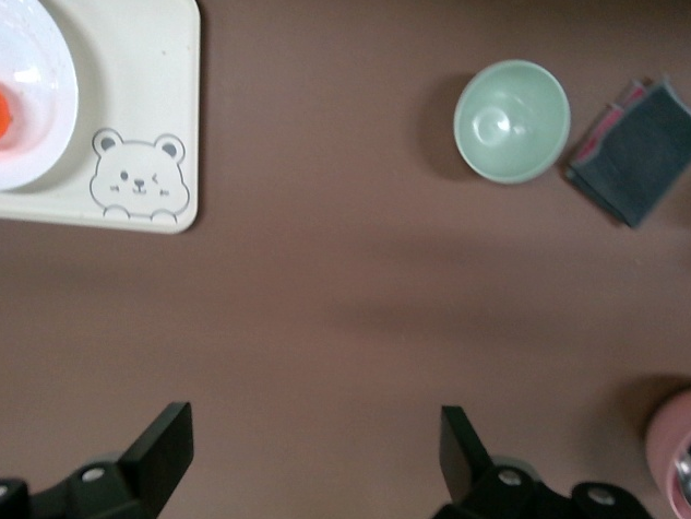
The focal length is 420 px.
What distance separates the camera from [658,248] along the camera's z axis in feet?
1.736

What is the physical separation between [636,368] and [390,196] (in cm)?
41.5

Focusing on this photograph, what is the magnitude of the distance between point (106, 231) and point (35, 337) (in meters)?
0.173

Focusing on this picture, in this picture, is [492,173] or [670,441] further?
[670,441]

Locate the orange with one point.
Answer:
(1, 111)

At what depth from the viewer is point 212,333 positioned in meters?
0.541

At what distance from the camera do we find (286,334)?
1.785 ft

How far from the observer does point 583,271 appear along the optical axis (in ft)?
1.751

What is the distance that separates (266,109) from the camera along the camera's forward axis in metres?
0.480

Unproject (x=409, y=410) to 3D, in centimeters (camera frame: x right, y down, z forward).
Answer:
(8.8, 20.6, 57.4)

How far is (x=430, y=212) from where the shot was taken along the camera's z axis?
0.512 metres

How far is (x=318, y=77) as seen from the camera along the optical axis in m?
0.473

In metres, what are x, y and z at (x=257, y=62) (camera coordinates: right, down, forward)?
(-0.098, -0.218, 0.469)

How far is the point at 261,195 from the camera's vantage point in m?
0.502

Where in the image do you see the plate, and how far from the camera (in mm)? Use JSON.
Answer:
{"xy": [40, 85], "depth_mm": 455}

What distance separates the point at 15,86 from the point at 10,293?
0.805 ft

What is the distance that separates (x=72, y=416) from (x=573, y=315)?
679 mm
